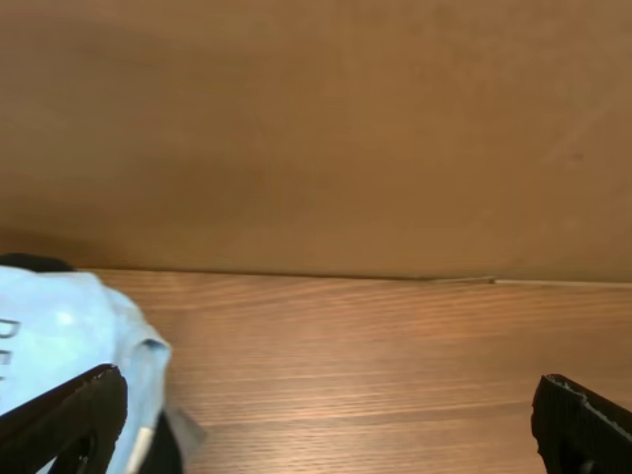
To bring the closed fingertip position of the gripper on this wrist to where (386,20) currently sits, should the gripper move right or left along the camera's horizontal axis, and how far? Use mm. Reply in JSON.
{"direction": "right", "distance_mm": 37}

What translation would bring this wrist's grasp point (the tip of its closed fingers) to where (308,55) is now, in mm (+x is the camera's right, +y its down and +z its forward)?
(-6, -141, 157)

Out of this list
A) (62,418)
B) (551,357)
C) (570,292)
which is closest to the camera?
(62,418)

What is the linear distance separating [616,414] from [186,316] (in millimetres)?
449

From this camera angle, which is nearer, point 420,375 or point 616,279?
point 420,375

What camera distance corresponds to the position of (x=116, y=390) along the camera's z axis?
9.4 cm

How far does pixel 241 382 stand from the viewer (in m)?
0.451

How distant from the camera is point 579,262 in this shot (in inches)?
22.42

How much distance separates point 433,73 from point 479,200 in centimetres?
17.7

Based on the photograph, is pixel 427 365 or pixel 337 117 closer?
pixel 337 117

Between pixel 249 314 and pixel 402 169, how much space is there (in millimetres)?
246

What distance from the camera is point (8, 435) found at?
0.064 m

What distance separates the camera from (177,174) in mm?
340

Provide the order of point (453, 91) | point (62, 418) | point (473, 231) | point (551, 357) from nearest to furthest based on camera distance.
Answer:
1. point (62, 418)
2. point (453, 91)
3. point (473, 231)
4. point (551, 357)

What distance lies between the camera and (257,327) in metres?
0.485

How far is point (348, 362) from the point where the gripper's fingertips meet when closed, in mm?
410

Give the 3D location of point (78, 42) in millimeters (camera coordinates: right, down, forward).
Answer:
(-129, -105, 235)

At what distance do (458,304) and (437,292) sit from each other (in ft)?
0.105

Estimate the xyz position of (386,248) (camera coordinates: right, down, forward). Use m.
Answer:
(0.080, 0.013, 0.484)

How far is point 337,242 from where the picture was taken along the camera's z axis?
1.516 ft

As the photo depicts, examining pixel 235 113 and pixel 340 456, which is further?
pixel 340 456

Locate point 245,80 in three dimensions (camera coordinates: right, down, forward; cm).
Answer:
(-4.3, -9.6, 26.5)

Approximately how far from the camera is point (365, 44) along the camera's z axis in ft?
0.812

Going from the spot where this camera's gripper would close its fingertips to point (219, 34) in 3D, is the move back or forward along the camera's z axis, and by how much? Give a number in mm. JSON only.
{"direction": "forward", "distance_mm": 141}

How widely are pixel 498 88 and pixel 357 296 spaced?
0.313 m

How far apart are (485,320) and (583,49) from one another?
1.256 feet

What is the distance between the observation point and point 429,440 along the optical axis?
0.466 metres
